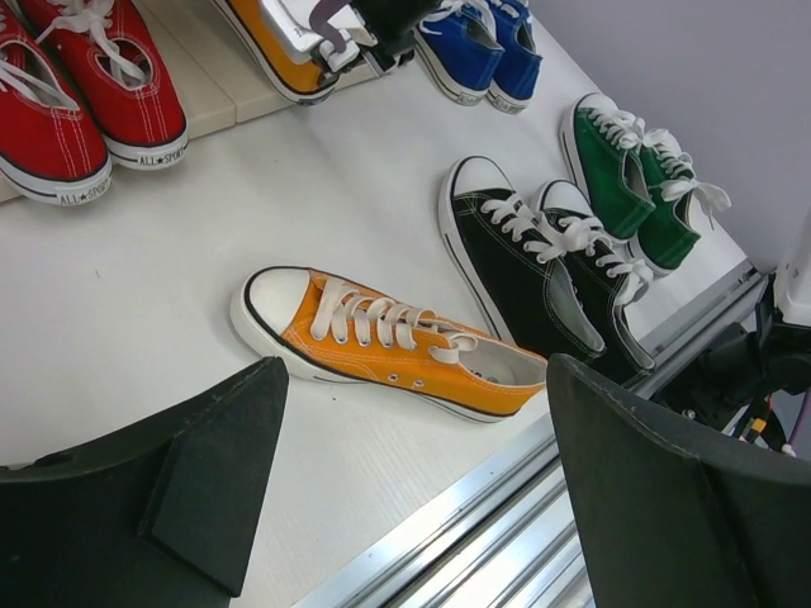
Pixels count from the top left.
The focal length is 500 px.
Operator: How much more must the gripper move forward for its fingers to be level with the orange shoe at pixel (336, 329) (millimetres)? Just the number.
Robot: 135
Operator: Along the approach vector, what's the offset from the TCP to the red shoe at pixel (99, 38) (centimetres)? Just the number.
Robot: 30.2
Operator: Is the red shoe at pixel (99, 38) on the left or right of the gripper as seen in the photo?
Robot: left
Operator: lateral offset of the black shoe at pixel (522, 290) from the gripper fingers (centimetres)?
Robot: right by 9.6
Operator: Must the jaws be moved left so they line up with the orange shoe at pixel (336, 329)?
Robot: Yes
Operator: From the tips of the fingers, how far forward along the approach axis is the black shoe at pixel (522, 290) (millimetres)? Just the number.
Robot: 214
